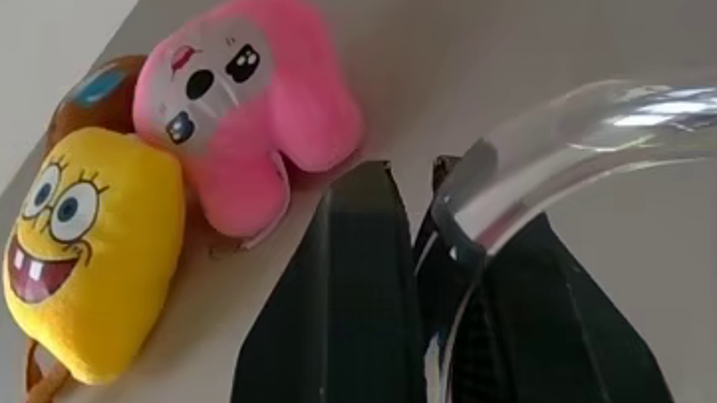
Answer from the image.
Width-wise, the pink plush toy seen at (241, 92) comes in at 7.1 centimetres.
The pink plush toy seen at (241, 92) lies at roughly 29.0 centimetres from the camera.
